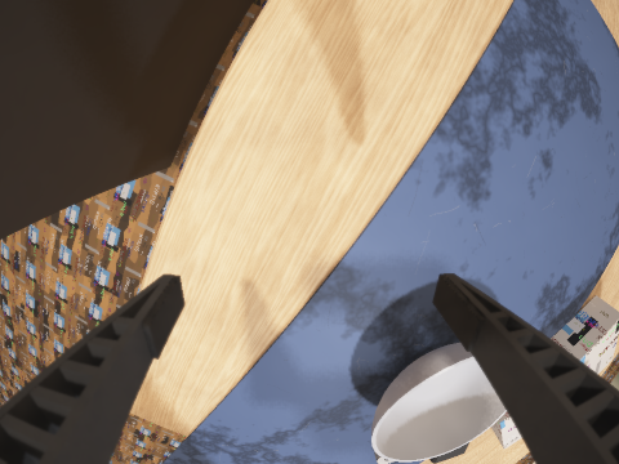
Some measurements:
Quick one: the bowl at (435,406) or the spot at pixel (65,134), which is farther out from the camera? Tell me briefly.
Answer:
The spot at pixel (65,134).
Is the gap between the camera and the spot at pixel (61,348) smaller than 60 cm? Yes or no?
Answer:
no
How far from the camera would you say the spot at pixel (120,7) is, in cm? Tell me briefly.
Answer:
Its depth is about 30.3 cm.
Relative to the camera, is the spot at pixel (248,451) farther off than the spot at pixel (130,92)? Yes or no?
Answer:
no
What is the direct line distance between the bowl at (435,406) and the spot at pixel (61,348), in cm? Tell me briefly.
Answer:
That's roughly 193.4 cm.
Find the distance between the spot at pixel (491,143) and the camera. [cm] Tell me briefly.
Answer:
That's 15.9 cm.
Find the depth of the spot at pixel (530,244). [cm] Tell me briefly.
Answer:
About 18.5 cm.
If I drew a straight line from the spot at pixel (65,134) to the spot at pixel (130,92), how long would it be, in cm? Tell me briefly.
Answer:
I'd say 19.2 cm.
